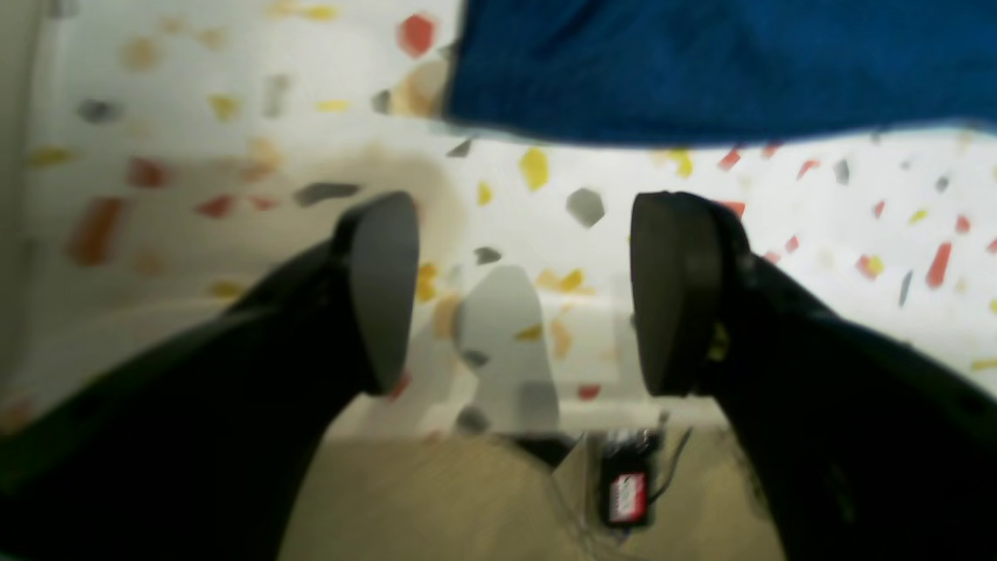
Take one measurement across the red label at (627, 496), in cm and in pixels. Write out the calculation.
True size ~ 10.5 cm
Endpoints: (627, 473), (627, 522)
Apparent size = 522 - 473 = 49 px
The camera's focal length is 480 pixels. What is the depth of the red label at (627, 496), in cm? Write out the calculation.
Distance from the camera = focal length * true size / apparent size = 480 * 10.5 / 49 = 102.9 cm
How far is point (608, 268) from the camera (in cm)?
17.7
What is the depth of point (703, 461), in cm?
105.4
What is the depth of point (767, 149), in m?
0.189
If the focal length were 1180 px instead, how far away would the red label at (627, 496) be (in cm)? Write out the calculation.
Distance from the camera = focal length * true size / apparent size = 1180 * 10.5 / 49 = 252.9 cm
